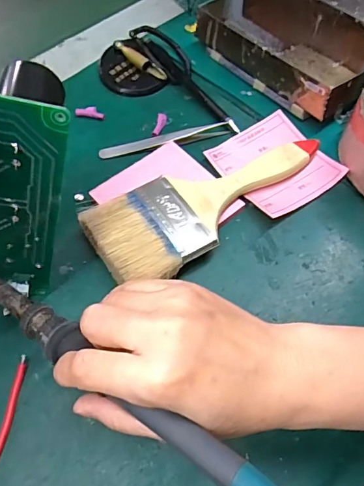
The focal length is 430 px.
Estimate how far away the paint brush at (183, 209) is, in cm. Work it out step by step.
Edges: (91, 246), (319, 145)
Actual size across the view ≈ 18.6 cm
Size in the image = √((319 - 91)² + (246 - 145)²) = 249 px
Depth = focal length × actual size / size in the image = 430 × 18.6 / 249 = 32.1 cm
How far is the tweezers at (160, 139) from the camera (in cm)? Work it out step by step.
Edges: (98, 153), (235, 125)
Actual size across the view ≈ 11.8 cm
Size in the image = √((235 - 98)² + (153 - 125)²) = 140 px
Depth = focal length × actual size / size in the image = 430 × 11.8 / 140 = 36.2 cm
